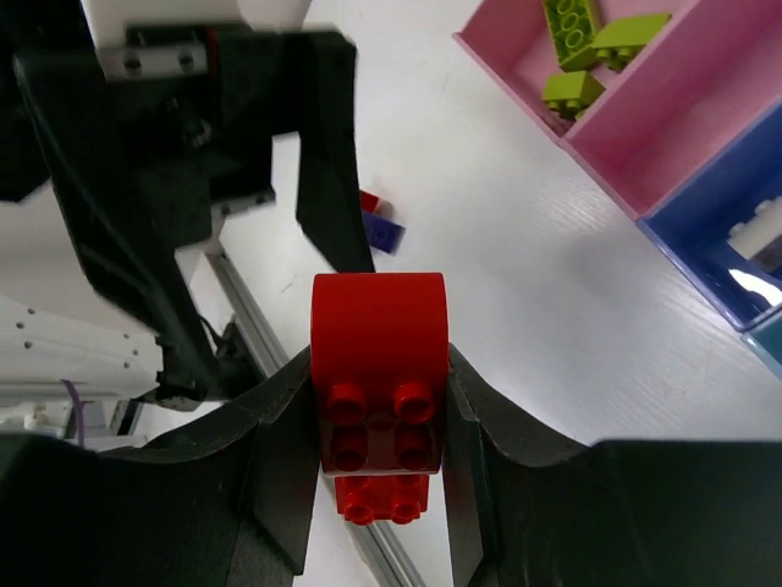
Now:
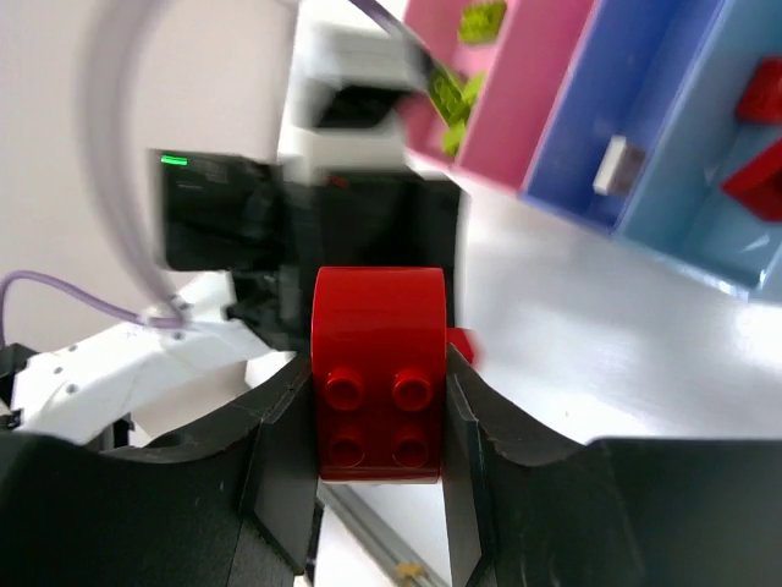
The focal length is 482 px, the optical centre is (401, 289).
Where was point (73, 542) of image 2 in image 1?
on the gripper
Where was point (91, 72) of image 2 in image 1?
out of view
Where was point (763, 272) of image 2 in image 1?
out of view
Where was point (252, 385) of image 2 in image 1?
[227, 247]
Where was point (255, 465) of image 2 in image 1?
on the gripper
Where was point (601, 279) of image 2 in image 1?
[673, 328]
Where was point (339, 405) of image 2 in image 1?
moved
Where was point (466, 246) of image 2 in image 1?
[525, 215]
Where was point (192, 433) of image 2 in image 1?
on the gripper
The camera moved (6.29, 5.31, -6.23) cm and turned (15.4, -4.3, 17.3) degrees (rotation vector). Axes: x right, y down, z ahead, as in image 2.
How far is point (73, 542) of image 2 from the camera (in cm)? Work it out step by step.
Match in image 1: it moves with the camera, so can't triangulate
Estimated depth: about 3.9 cm
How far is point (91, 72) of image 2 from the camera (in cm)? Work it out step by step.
Match in image 1: out of view, so can't triangulate
Estimated depth: about 71.8 cm
